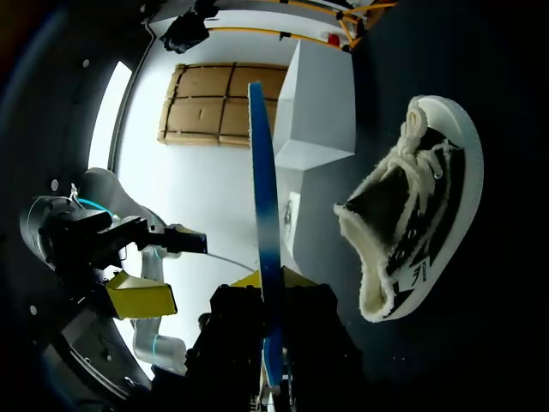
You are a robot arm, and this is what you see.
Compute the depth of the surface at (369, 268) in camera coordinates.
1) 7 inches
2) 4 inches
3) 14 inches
1
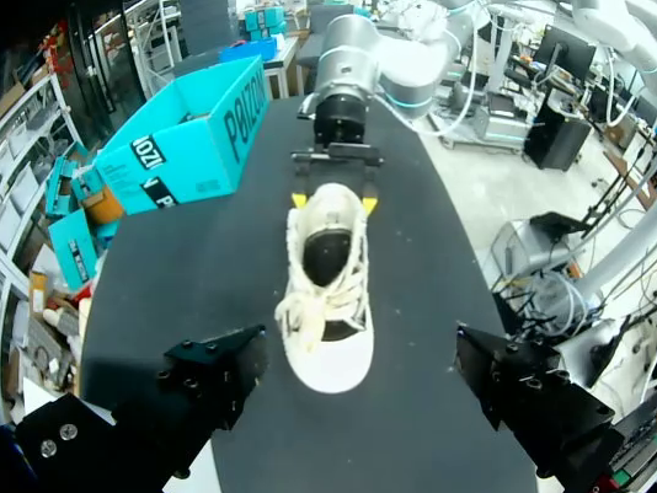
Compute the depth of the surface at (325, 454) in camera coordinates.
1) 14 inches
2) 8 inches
2
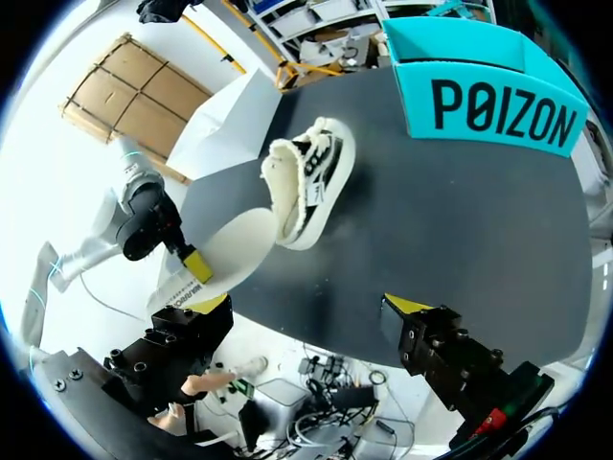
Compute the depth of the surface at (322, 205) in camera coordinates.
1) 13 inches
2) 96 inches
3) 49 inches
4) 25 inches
1
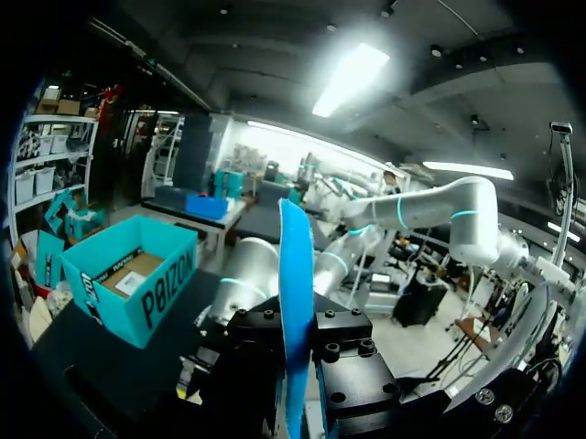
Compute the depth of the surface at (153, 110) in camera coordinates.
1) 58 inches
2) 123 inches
2
